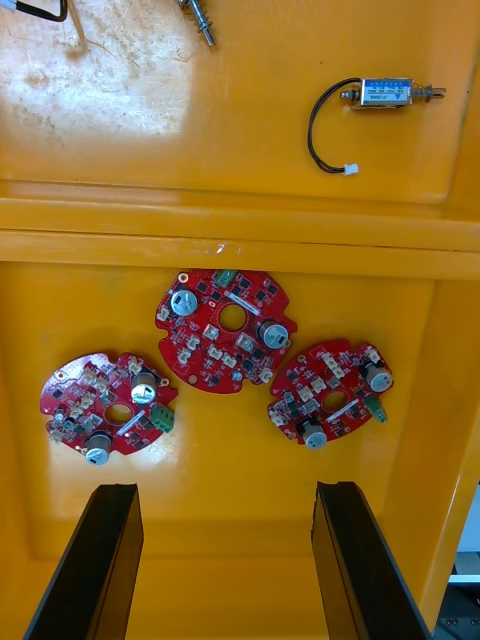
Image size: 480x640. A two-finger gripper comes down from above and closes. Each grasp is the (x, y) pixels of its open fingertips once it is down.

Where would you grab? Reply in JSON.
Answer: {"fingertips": [[369, 128], [374, 61]]}

